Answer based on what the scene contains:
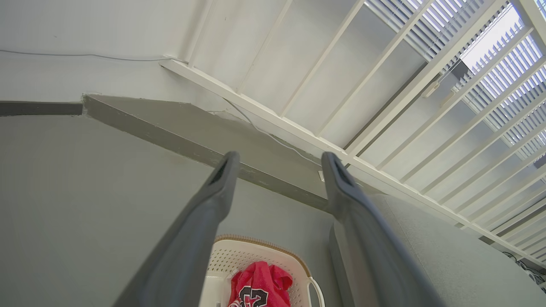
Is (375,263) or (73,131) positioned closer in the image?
(375,263)

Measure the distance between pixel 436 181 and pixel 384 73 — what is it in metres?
0.686

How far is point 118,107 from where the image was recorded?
666 millimetres

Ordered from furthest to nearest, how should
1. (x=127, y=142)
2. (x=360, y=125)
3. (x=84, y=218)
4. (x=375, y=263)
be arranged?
(x=360, y=125), (x=127, y=142), (x=84, y=218), (x=375, y=263)

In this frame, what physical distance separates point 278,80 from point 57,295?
3.280 ft

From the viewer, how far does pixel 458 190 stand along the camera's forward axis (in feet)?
3.886

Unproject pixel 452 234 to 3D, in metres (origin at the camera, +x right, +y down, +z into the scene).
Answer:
(0.585, 0.288, 0.646)

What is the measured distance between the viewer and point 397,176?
1.159m

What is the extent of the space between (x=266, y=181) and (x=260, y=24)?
64.7 centimetres

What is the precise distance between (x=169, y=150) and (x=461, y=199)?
165.4cm

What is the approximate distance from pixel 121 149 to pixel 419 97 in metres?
1.222

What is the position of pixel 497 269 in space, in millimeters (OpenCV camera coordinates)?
(678, 374, 573)

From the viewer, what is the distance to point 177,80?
800 mm

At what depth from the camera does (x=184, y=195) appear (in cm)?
65.1

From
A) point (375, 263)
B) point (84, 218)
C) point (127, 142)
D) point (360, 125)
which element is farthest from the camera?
point (360, 125)

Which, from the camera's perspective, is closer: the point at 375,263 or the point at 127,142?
the point at 375,263

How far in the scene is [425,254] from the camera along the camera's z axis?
0.517 m

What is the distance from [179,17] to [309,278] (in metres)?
0.832

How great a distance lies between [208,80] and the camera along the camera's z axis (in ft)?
2.479

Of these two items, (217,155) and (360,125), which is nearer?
(217,155)

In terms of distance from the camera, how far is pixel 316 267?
719 millimetres

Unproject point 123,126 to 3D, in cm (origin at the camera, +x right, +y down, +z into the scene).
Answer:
(-50.5, -6.5, 69.3)

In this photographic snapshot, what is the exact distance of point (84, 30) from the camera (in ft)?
1.666
